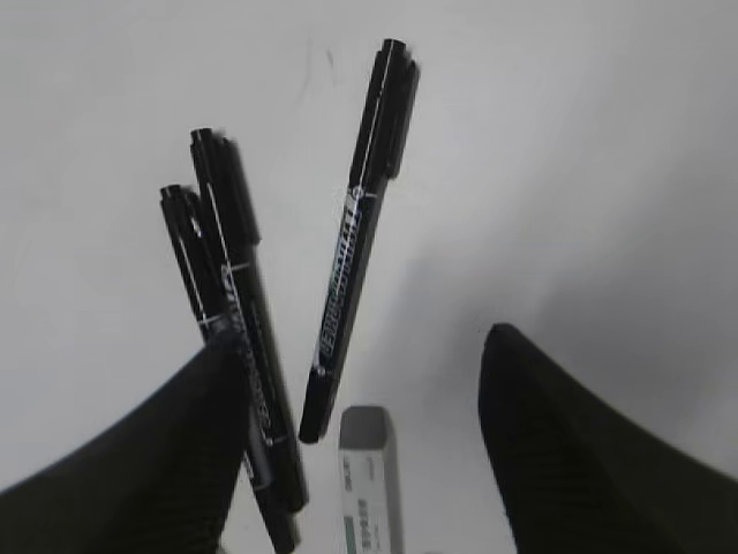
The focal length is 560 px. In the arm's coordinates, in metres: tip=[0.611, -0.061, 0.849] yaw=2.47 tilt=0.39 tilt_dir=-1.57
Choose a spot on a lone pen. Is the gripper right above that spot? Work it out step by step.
Lone pen: pixel (352, 239)
Spot straight below the gripper: (414, 305)
Error right in the picture ≈ -0.019 m
Error up in the picture ≈ 0.023 m
Picture right, in the arm's axes = (cos(yaw), sin(yaw)) = (cos(2.47), sin(2.47)) = (-0.783, 0.622)
Picture up, in the arm's axes = (-sin(yaw), cos(yaw)) = (-0.622, -0.783)
Move = error right × picture right + error up × picture up = -0.019 × (-0.783, 0.622) + 0.023 × (-0.622, -0.783) = (0.001, -0.030) m
Target = tip + move = (0.611, -0.061) + (0.001, -0.030) = (0.612, -0.091) m
Length of the move = √(0.001² + (-0.030)²) = 0.030 m
Lined up (within 0.02 m)? 0.030 ≥ 0.02, so no
